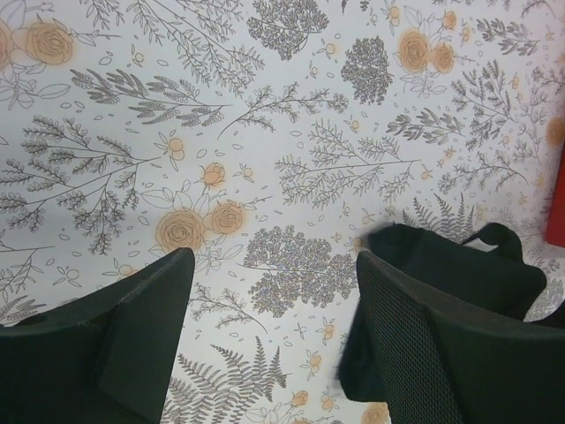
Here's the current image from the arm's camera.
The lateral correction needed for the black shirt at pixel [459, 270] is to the right.
